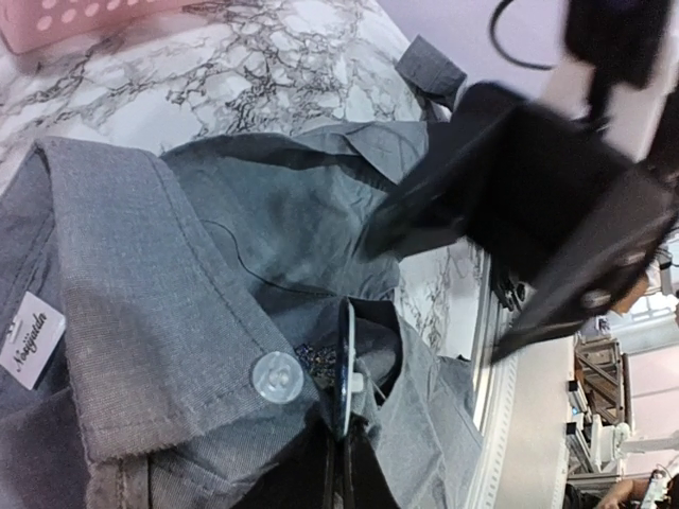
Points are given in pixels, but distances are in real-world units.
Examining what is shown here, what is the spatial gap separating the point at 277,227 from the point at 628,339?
15.630 feet

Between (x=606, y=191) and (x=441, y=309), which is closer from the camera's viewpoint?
(x=606, y=191)

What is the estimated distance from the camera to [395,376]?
20.5 centimetres

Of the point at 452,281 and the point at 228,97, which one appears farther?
the point at 452,281

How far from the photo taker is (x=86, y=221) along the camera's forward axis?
0.282 ft

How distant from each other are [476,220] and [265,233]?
114mm

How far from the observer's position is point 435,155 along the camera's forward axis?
3.97 inches

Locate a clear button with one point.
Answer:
(276,376)

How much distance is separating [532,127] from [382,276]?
0.164 metres

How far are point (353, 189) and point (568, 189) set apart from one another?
0.169m

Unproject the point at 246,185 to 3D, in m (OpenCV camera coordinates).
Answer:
(-0.052, -0.037, 0.202)

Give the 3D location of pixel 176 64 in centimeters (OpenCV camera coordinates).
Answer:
(-10.2, -11.8, 19.4)

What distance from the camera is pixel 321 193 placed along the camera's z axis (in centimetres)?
24.0

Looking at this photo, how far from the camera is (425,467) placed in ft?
0.664

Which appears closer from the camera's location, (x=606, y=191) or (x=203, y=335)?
(x=203, y=335)

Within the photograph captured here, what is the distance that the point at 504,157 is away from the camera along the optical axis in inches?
5.11

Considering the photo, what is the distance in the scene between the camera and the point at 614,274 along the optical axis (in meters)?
0.099

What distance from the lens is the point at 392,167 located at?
0.304 meters
